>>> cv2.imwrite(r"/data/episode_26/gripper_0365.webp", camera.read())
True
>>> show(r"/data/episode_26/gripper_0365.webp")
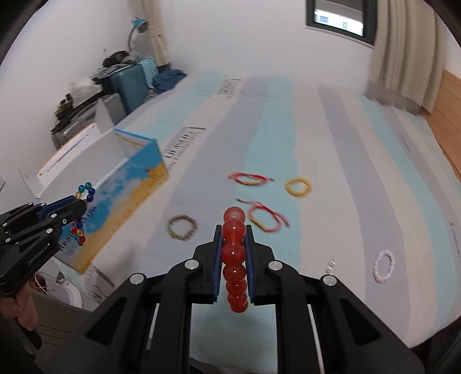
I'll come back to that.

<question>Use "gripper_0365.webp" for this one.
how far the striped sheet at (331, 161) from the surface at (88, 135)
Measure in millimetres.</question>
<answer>917</answer>
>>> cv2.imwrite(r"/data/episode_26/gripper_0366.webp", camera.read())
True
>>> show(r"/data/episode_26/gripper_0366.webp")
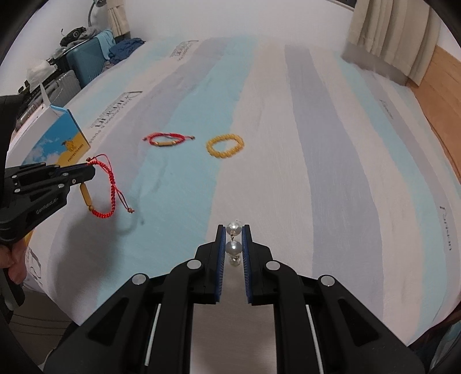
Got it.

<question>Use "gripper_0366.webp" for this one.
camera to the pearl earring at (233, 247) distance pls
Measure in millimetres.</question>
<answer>114</answer>
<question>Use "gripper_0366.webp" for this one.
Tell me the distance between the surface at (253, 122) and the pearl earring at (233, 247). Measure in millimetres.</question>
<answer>319</answer>
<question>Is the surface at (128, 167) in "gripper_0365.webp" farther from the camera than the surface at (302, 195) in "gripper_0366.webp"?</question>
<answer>Yes.</answer>
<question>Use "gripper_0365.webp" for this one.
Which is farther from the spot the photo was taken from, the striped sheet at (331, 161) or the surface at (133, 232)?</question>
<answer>striped sheet at (331, 161)</answer>
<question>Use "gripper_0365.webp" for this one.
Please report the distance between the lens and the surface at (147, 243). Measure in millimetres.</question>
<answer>317</answer>
